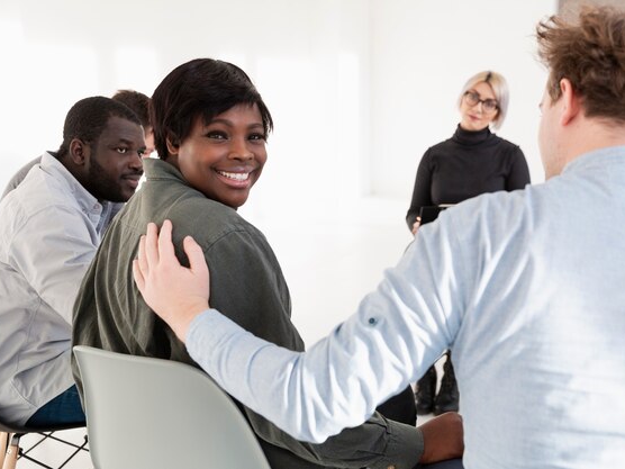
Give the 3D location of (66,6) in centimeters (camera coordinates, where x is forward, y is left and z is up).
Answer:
(494, 192, 179)

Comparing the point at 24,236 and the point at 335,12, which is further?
the point at 335,12

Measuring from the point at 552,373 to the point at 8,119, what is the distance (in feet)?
14.7

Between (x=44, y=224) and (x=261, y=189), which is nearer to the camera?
(x=44, y=224)

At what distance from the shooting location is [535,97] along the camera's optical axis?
7.83m

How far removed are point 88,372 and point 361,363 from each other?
609mm

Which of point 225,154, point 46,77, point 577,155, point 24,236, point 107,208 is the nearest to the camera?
point 577,155

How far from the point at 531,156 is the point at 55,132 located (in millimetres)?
5625

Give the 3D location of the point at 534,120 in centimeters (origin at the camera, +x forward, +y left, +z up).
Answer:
(781, -280, 143)

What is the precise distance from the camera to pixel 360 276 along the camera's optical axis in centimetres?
491

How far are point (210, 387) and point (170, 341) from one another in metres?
0.21

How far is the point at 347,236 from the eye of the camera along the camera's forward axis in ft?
21.2

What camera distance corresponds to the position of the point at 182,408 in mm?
1046

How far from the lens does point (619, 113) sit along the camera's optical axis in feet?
2.60

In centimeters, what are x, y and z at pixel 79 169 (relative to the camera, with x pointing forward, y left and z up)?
(210, 78, 22)

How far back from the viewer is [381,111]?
30.8 feet

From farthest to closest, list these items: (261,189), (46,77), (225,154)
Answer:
1. (261,189)
2. (46,77)
3. (225,154)

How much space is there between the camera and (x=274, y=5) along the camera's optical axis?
295 inches

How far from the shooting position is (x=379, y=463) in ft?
4.06

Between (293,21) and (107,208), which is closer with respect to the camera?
(107,208)

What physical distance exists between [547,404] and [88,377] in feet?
2.63

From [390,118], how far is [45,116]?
18.5 feet

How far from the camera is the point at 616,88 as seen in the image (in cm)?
78
